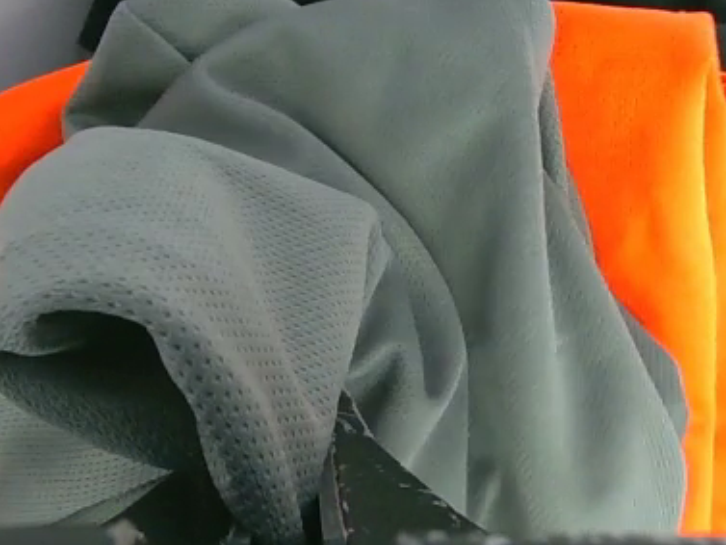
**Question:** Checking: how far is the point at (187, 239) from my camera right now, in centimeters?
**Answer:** Approximately 10.1 cm.

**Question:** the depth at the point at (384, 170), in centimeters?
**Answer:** Approximately 14.7 cm.

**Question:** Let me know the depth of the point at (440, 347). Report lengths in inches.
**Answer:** Approximately 5.7 in.

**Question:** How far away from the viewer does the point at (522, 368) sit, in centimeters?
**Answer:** Approximately 14.9 cm.

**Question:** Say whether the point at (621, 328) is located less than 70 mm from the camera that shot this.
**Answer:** No.

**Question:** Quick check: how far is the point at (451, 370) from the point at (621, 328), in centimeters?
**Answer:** Approximately 3.8 cm.

